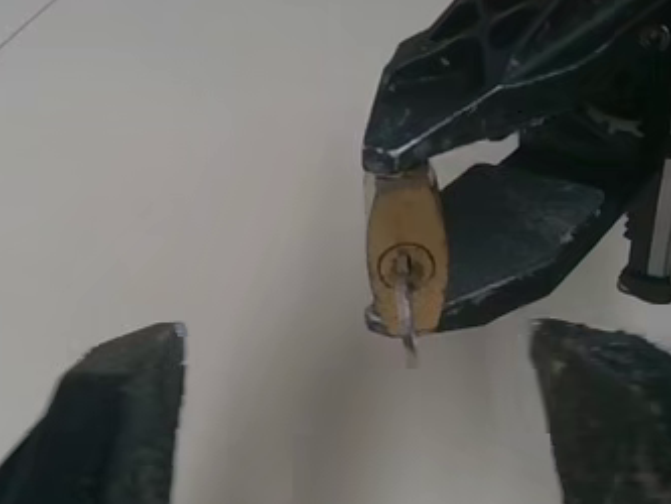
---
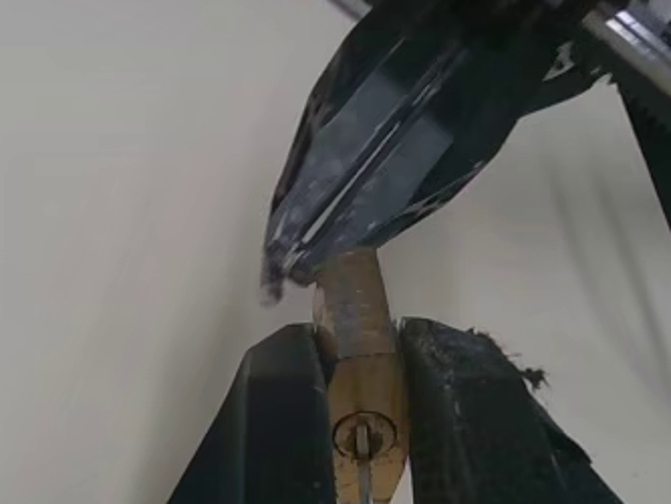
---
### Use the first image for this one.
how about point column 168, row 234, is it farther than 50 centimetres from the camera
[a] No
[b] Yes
a

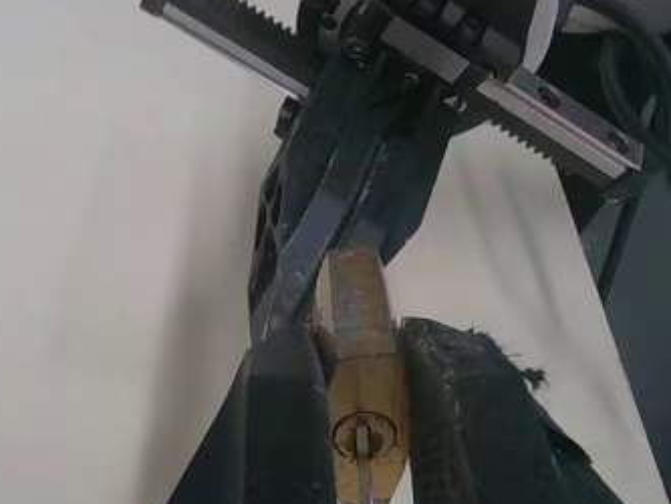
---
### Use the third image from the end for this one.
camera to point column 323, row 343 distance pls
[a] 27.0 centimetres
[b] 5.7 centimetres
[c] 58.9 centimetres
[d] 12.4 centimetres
a

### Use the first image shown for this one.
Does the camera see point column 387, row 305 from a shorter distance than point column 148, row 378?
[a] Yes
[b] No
b

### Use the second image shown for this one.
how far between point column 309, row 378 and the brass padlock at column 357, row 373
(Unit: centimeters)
1.3 centimetres

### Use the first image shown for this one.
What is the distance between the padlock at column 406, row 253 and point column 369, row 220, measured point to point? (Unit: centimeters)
0.7 centimetres

